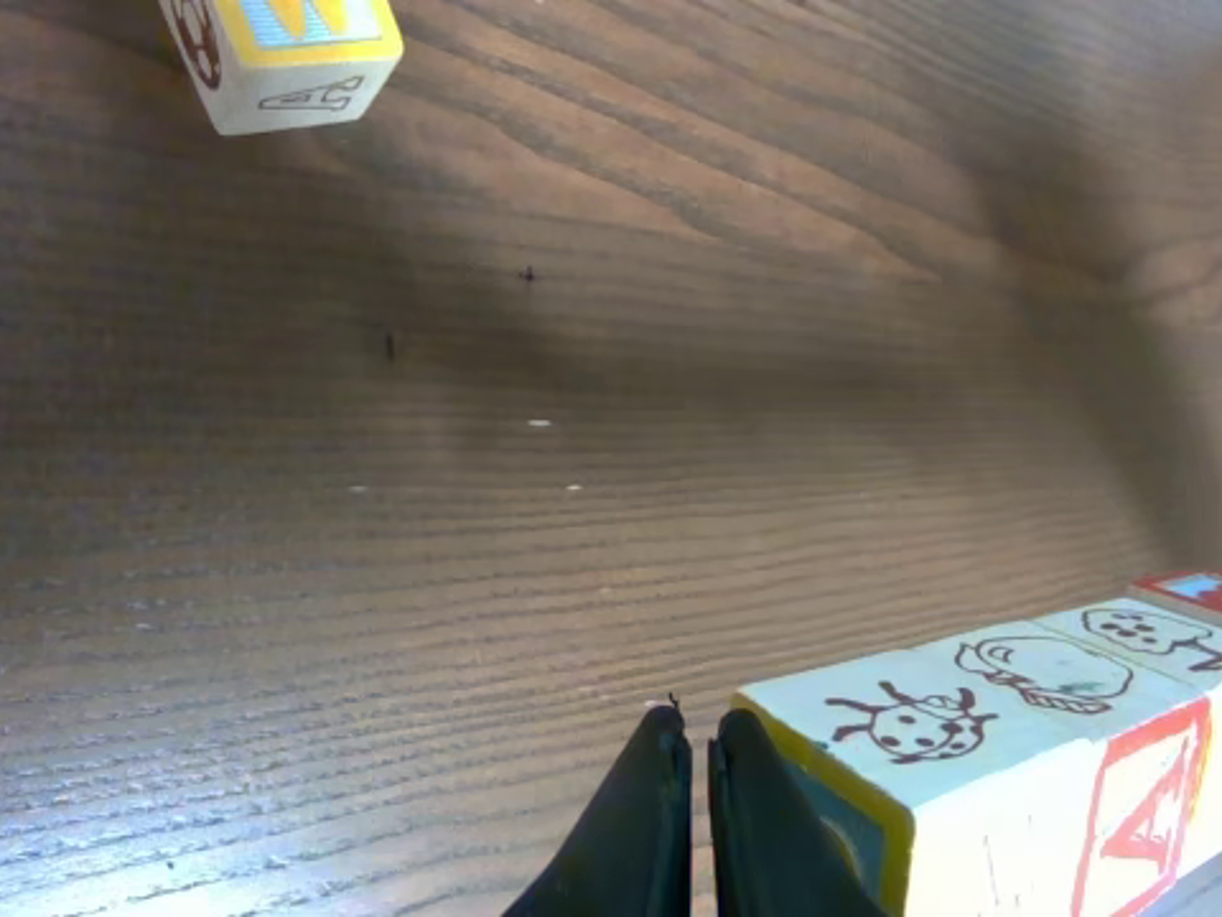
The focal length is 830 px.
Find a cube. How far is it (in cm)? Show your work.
Location: (278, 52)
Edge pixels: (187, 67), (393, 67)
Apparent size = 393 - 187 = 206 px
Real size ~ 3.9 cm
Distance = focal length * real size / apparent size = 830 * 3.9 / 206 = 15.7 cm
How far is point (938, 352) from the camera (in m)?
0.298
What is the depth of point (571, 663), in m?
0.200
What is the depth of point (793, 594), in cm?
24.6
